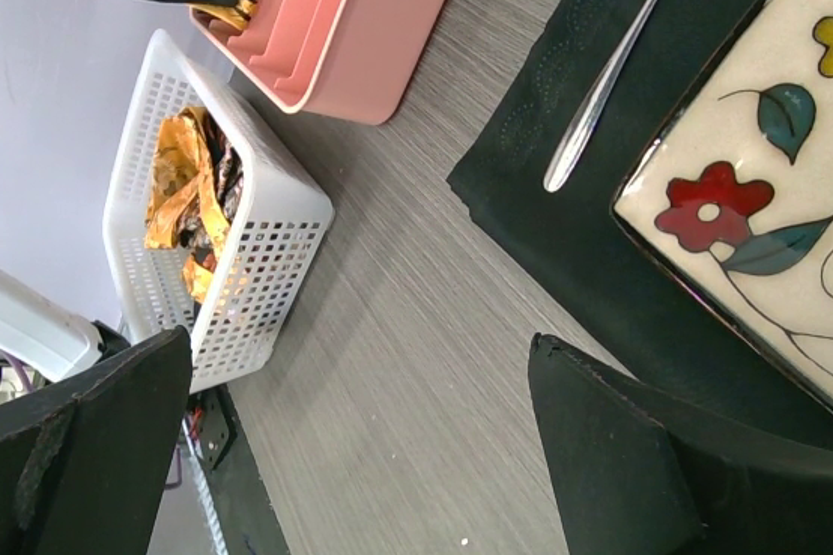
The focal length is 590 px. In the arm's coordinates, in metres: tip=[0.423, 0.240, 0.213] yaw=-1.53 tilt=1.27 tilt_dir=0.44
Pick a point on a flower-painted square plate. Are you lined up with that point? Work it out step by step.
Flower-painted square plate: at (733, 199)
Spot straight below the gripper: (671, 368)
Gap right in the picture ≈ 0.035 m
Gap up in the picture ≈ 0.069 m
Picture right, in the arm's axes = (cos(yaw), sin(yaw)) = (cos(-1.53), sin(-1.53)) = (0.041, -0.999)
Picture up, in the arm's axes = (-sin(yaw), cos(yaw)) = (0.999, 0.041)
Move = gap right * picture right + gap up * picture up = 0.035 * (0.041, -0.999) + 0.069 * (0.999, 0.041) = (0.070, -0.032) m
Target = tip + move = (0.423, 0.240) + (0.070, -0.032) = (0.493, 0.208) m
Length of the move = sqrt(0.070^2 + (-0.032)^2) = 0.077 m
Lined up (within 0.02 m)? 0.077 >= 0.02, so no
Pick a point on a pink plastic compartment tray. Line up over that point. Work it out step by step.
Pink plastic compartment tray: at (336, 38)
Spot straight below the gripper: (671, 368)
Gap right in the picture ≈ -0.161 m
Gap up in the picture ≈ 0.215 m
Picture right, in the arm's axes = (cos(yaw), sin(yaw)) = (cos(-1.53), sin(-1.53)) = (0.041, -0.999)
Picture up, in the arm's axes = (-sin(yaw), cos(yaw)) = (0.999, 0.041)
Move = gap right * picture right + gap up * picture up = -0.161 * (0.041, -0.999) + 0.215 * (0.999, 0.041) = (0.208, 0.170) m
Target = tip + move = (0.423, 0.240) + (0.208, 0.170) = (0.631, 0.410) m
Length of the move = sqrt(0.208^2 + 0.170^2) = 0.269 m
Lined up before moving (within 0.02 m)? 0.269 >= 0.02, so no
